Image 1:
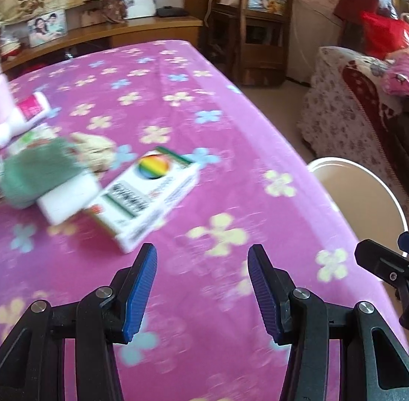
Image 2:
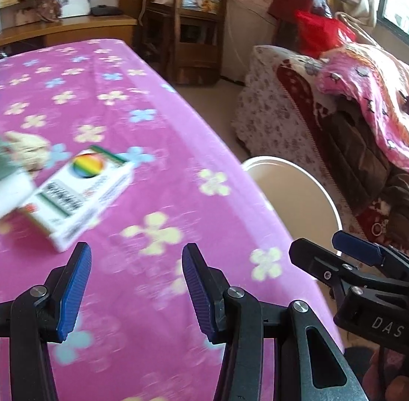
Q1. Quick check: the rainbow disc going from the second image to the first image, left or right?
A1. right

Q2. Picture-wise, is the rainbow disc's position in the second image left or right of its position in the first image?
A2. left

